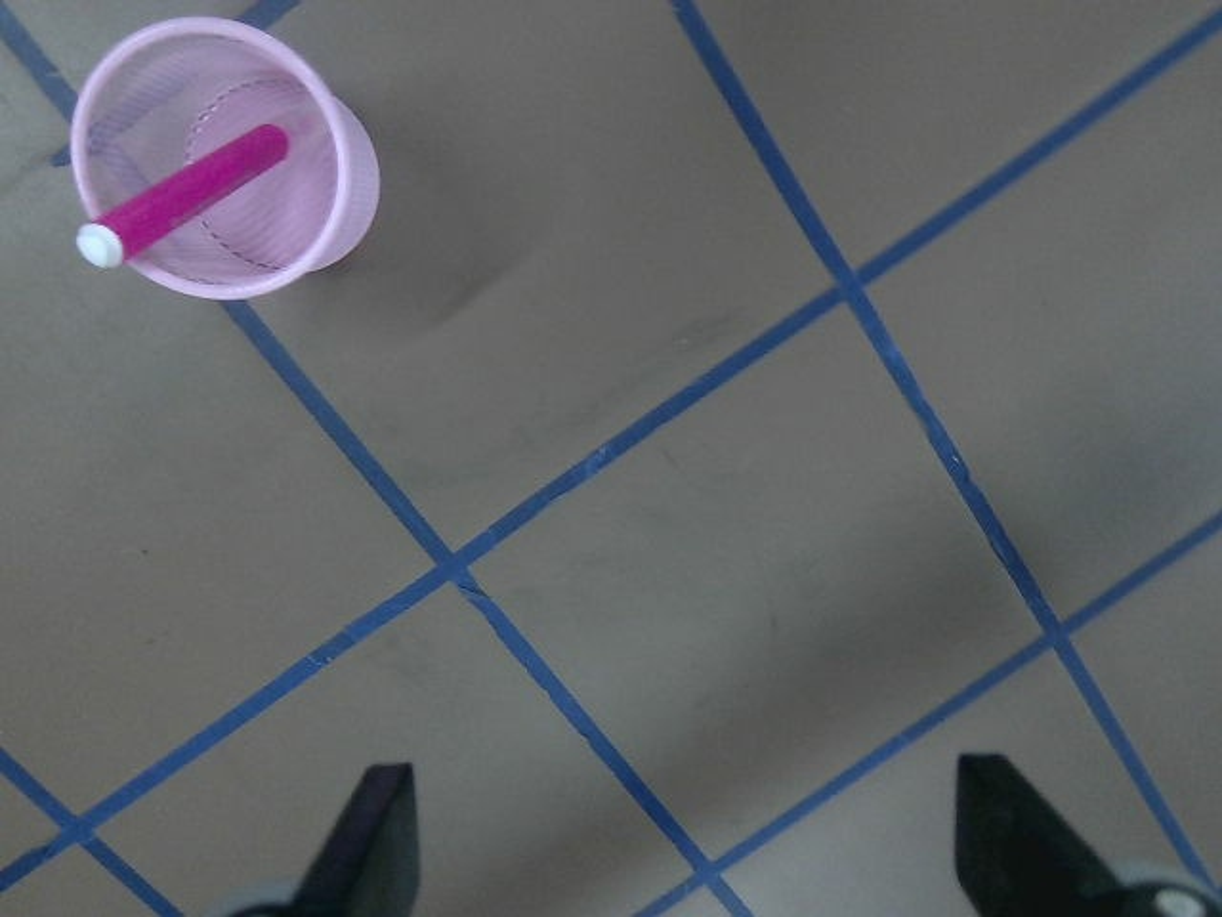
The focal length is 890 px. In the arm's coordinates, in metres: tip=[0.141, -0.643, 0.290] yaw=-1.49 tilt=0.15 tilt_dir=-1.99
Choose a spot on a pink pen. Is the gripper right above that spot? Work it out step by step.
Pink pen: pixel (125, 230)
Where the gripper would land: (563, 473)
Error right in the image ~ -0.148 m
Error up in the image ~ 0.111 m
Image right, in the arm's axes = (cos(yaw), sin(yaw)) = (cos(-1.49), sin(-1.49)) = (0.081, -0.997)
Image up, in the arm's axes = (-sin(yaw), cos(yaw)) = (0.997, 0.081)
Move = error right * image right + error up * image up = -0.148 * (0.081, -0.997) + 0.111 * (0.997, 0.081) = (0.099, 0.157) m
New position = tip + move = (0.141, -0.643) + (0.099, 0.157) = (0.240, -0.486) m
Distance to move = sqrt(0.099**2 + 0.157**2) = 0.186 m
Lined up (within 0.02 m)? 0.186 >= 0.02, so no
